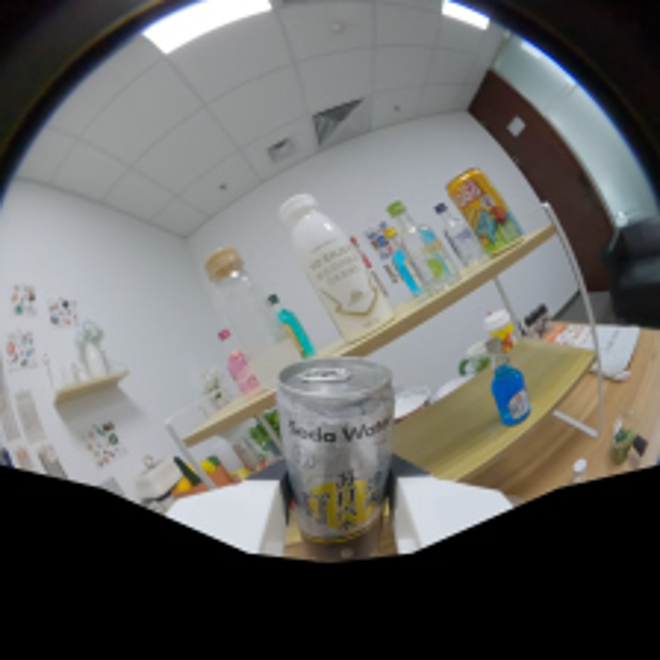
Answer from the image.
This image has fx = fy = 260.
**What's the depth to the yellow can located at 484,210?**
0.203 meters

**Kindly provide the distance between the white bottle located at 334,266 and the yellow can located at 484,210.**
0.166 meters

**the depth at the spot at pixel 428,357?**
2.013 meters

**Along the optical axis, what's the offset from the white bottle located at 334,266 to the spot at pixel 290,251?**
1.843 meters

